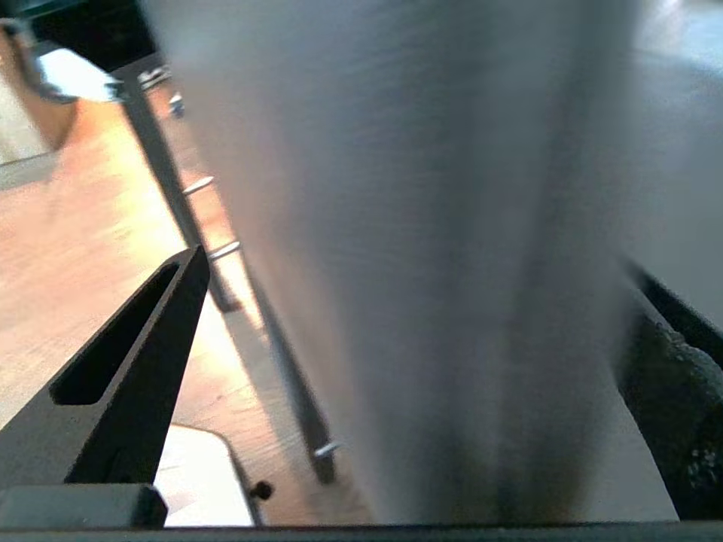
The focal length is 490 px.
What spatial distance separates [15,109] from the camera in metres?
1.717

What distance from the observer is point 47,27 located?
35.3 cm

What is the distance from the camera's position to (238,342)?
3.433 ft

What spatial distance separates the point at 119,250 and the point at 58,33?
1.064 metres

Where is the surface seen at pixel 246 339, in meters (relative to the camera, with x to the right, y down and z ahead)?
(-0.248, 0.149, 1.047)

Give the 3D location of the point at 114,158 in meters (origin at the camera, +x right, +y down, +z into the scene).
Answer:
(-0.867, -0.395, 1.690)

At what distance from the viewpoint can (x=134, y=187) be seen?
4.993 feet

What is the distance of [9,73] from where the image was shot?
1.661 m

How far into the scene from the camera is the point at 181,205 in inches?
34.73

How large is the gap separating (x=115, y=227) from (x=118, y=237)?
0.058 m

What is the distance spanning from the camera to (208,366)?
1022 mm

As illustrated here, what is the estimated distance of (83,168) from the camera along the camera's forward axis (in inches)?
66.59

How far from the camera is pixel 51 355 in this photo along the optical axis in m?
1.100

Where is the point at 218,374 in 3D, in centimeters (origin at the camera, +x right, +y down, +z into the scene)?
(-29.8, 21.7, 100.3)
